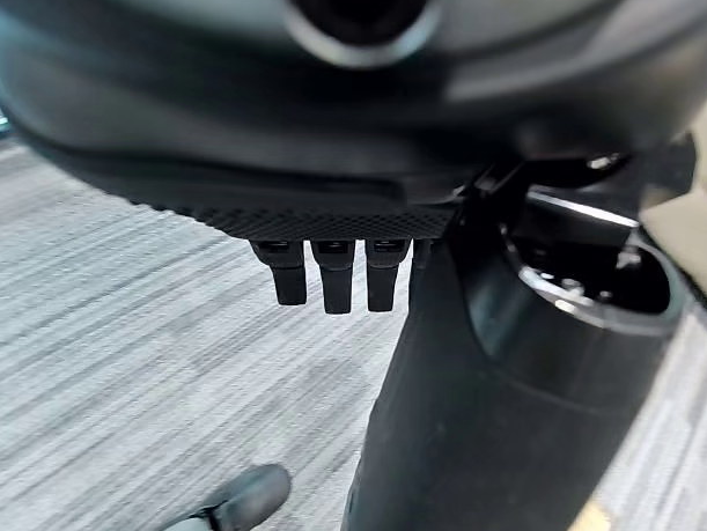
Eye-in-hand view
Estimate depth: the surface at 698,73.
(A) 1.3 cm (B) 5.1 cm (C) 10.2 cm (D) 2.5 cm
B
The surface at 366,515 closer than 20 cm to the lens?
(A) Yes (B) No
A
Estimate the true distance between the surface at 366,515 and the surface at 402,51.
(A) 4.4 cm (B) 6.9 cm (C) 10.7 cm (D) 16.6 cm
C
